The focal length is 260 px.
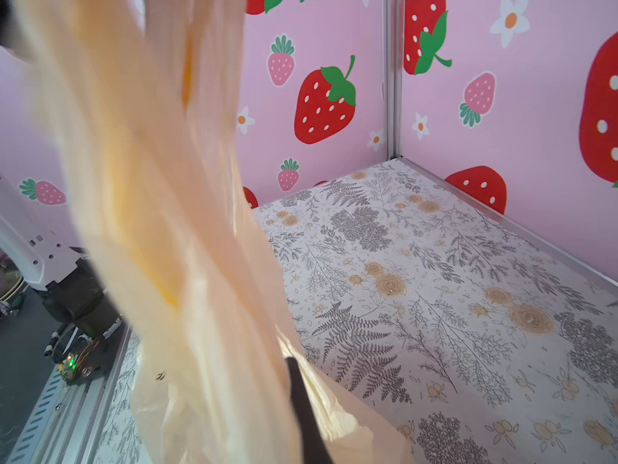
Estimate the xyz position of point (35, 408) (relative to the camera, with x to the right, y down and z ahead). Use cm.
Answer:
(-43.5, 26.4, 37.4)

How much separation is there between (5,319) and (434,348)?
889 millimetres

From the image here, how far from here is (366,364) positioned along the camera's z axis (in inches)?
14.05

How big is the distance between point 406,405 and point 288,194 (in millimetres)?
595

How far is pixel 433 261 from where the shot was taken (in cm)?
46.7

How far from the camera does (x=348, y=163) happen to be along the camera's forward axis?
809 mm

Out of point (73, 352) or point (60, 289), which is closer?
point (60, 289)

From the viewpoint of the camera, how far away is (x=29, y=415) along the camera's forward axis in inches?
14.46

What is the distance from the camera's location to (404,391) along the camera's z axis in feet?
1.074

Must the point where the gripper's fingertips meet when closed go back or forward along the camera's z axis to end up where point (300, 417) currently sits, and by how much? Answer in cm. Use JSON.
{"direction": "back", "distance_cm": 2.8}

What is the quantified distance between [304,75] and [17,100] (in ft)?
2.100

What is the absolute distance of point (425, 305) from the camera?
16.06 inches

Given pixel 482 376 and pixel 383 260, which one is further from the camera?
pixel 383 260

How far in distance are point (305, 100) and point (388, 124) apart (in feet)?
0.841

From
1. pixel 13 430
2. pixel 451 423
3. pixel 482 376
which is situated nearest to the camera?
pixel 451 423

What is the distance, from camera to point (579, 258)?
43.7 cm

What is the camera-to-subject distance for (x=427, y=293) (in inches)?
16.63

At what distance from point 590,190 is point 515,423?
321 mm

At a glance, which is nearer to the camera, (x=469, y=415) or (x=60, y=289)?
(x=469, y=415)

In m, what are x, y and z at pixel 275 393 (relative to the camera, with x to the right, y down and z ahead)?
(-0.010, 0.043, 0.074)

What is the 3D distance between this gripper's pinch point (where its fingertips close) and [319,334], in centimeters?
32.0

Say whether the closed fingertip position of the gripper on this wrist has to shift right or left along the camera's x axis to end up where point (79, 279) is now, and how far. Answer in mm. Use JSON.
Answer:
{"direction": "left", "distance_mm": 375}

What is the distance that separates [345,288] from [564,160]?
0.370 meters

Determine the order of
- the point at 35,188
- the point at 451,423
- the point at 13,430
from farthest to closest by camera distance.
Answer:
the point at 35,188 > the point at 13,430 > the point at 451,423

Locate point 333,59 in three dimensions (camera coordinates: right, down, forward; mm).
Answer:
(59, -403, 646)

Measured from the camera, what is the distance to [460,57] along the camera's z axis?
0.524 meters

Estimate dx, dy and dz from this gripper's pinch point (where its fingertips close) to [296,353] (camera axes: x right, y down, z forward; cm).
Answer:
(-0.1, 4.9, 13.0)
